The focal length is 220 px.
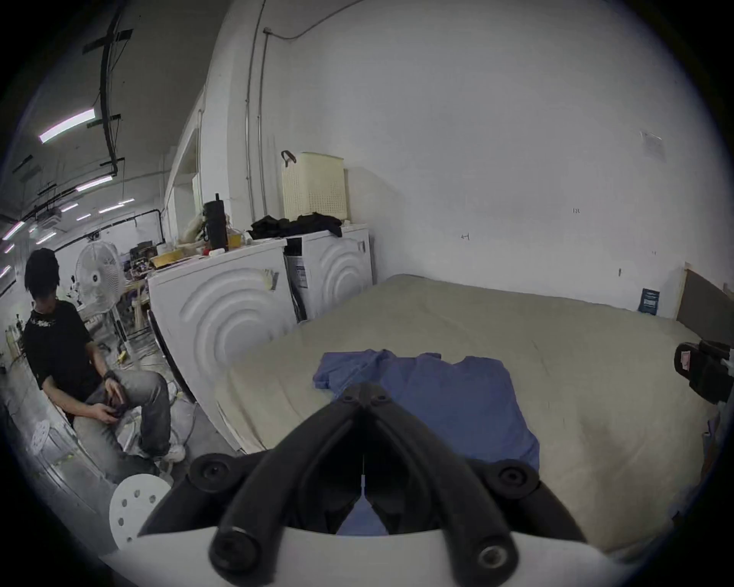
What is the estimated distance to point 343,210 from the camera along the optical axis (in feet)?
4.65

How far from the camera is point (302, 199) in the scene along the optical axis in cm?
116.2

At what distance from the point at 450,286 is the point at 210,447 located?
5.252 ft

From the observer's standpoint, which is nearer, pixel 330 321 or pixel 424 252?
pixel 330 321

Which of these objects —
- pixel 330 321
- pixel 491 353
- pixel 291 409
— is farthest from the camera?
pixel 330 321

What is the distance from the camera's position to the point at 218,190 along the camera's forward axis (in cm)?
137.8

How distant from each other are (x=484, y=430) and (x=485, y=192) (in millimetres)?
1129

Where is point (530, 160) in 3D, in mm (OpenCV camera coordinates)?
(847, -699, 772)

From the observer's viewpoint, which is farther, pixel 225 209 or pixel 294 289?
pixel 225 209

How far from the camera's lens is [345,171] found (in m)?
1.40

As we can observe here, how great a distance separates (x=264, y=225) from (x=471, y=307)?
1.14 metres

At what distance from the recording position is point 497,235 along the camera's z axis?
40.52 inches

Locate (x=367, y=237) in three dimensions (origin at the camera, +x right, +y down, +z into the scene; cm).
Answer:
(-0.2, -36.0, 134.5)

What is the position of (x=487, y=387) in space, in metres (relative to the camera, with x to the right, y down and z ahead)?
(0.286, 0.222, 0.437)

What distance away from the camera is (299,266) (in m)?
0.96

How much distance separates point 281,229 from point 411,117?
3.438 feet

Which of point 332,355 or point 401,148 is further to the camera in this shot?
point 401,148

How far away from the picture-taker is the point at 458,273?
1235 millimetres

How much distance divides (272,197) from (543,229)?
192.8cm

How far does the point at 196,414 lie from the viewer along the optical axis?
3.103ft

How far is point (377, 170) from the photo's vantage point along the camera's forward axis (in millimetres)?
1295

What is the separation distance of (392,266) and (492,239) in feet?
2.28

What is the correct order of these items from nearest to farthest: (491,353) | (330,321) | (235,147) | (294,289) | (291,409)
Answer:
(291,409) → (491,353) → (330,321) → (294,289) → (235,147)
